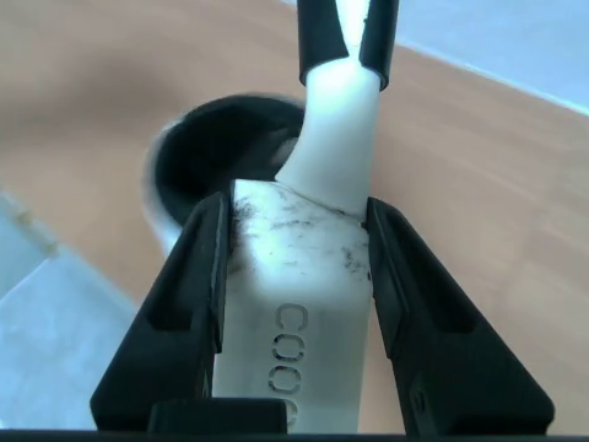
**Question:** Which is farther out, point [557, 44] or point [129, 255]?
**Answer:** point [557, 44]

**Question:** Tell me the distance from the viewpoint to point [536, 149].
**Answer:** 0.62 meters

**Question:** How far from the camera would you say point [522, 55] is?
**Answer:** 0.65 meters

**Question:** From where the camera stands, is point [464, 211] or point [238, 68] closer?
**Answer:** point [464, 211]

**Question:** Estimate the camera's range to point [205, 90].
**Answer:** 0.65 meters

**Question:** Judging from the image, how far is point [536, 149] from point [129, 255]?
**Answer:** 0.60 meters

